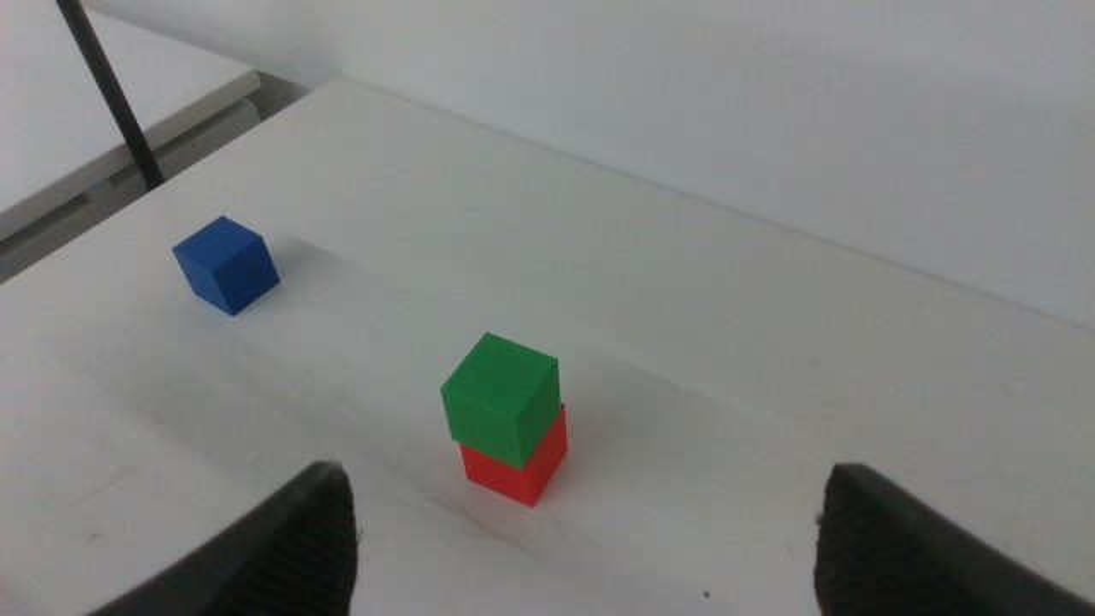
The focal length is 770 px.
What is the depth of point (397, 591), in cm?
46.6
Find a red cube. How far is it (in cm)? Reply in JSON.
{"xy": [527, 481], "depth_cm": 48.2}
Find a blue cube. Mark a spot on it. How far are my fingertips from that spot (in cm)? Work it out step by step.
Where the fingertips would meet: pixel (591, 514), depth ≈ 11.9 cm
Blue cube: pixel (224, 264), depth ≈ 59.0 cm
Forward = object depth - fingertip depth = 59.0 - 11.9 = 47.1 cm
Right of the fingertips ≈ -25.2 cm
Down from the fingertips ≈ -6.4 cm
Straight-line distance = √(forward² + right² + down²) = √(47.1² + (-25.2)² + (-6.4)²) = 53.8 cm
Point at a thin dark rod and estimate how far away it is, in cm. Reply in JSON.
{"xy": [112, 89], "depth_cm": 73.4}
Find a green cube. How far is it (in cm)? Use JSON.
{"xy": [502, 390], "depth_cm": 44.3}
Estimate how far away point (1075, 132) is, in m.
0.503
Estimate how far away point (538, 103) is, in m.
0.756
